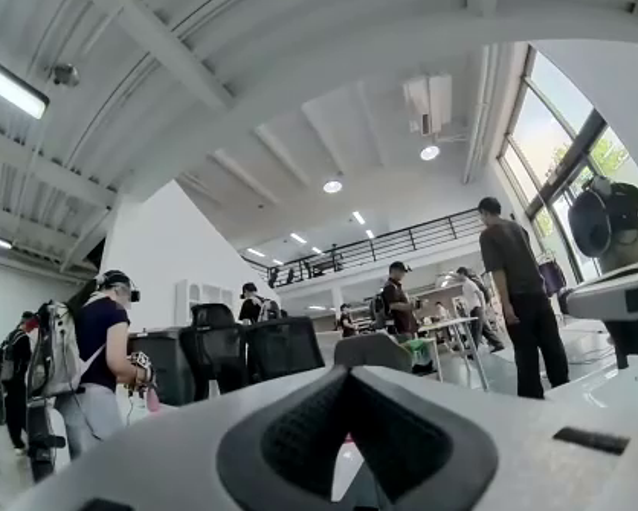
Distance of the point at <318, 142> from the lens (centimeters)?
I'd estimate 625.1 cm.
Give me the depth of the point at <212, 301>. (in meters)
Somewhere near 3.606 m.
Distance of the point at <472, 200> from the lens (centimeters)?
I'd say 621.1 cm.
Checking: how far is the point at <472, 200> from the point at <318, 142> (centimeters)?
About 509.8 cm apart.
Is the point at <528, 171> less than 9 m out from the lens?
Yes
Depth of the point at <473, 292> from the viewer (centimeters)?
About 424.4 cm from the camera.
